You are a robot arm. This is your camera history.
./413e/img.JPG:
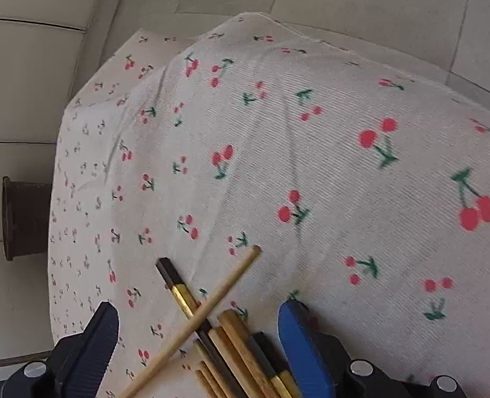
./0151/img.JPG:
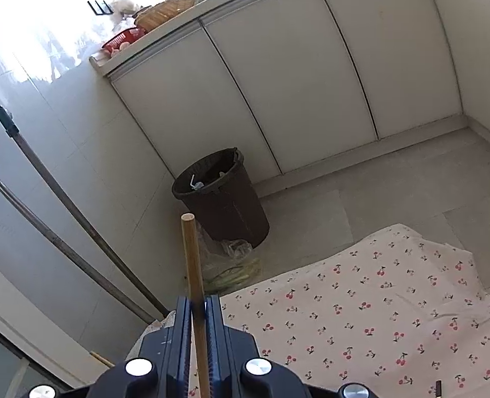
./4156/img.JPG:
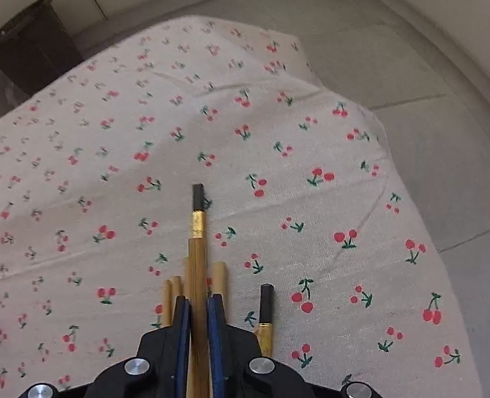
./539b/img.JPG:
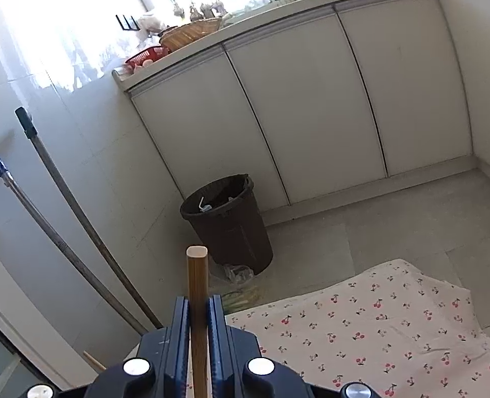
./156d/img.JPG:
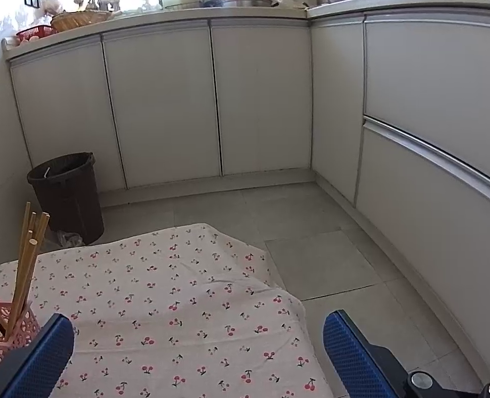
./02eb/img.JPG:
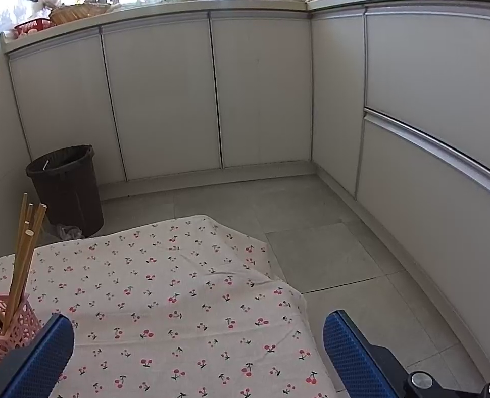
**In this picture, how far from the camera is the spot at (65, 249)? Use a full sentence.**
From the viewpoint of this photo, the spot at (65, 249) is 51.7 centimetres away.

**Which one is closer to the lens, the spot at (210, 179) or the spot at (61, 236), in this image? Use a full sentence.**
When the spot at (210, 179) and the spot at (61, 236) are compared by distance to the camera, the closer is the spot at (61, 236).

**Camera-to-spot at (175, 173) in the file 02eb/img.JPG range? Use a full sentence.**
As far as I can tell, the spot at (175, 173) in the file 02eb/img.JPG is 128.0 centimetres from the camera.

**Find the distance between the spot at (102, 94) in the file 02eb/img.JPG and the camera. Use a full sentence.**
The distance from the camera to the spot at (102, 94) in the file 02eb/img.JPG comes out to 105.3 centimetres.

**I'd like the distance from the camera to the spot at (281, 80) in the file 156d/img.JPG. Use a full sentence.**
The depth of the spot at (281, 80) in the file 156d/img.JPG is 119.1 centimetres.

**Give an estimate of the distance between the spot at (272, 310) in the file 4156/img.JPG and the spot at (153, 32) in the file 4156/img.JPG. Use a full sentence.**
The spot at (272, 310) in the file 4156/img.JPG and the spot at (153, 32) in the file 4156/img.JPG sit about 33.6 centimetres from each other.

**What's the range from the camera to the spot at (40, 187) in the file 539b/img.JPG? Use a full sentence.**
The spot at (40, 187) in the file 539b/img.JPG sits 60.5 centimetres from the camera.

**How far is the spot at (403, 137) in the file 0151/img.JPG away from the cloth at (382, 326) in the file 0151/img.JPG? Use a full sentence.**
Between the spot at (403, 137) in the file 0151/img.JPG and the cloth at (382, 326) in the file 0151/img.JPG, the distance is 93.6 centimetres.

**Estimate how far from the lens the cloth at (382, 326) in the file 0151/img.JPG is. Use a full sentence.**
The cloth at (382, 326) in the file 0151/img.JPG appears at a camera distance of 36.7 centimetres.

